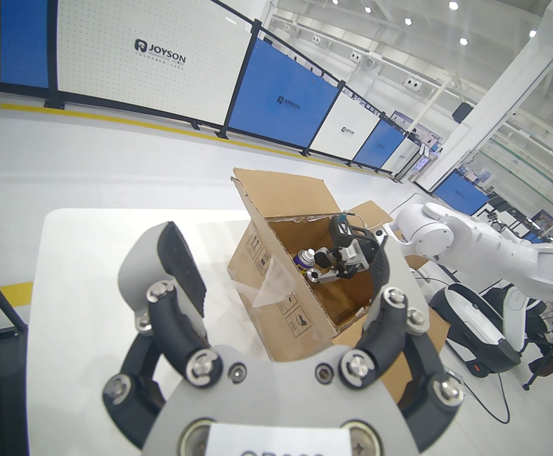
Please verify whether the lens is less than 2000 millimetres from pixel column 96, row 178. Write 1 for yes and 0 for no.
1
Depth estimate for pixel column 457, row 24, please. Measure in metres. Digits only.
4.931
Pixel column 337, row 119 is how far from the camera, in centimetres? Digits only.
315.2
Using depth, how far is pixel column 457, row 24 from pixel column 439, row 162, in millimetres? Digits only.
3911
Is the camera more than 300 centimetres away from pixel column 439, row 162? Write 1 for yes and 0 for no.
1
